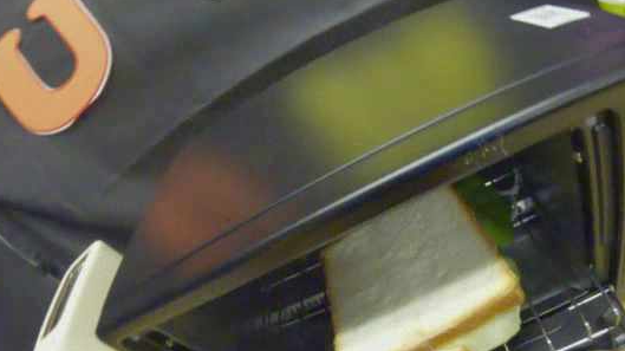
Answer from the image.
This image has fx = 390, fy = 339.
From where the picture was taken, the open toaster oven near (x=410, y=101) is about 15.9 cm away.
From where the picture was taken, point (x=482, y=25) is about 19.4 cm away.
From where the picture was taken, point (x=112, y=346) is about 15.8 cm away.
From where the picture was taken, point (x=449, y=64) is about 16.9 cm away.
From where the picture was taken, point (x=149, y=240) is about 20.5 cm away.
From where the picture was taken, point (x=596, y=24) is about 13.7 cm away.
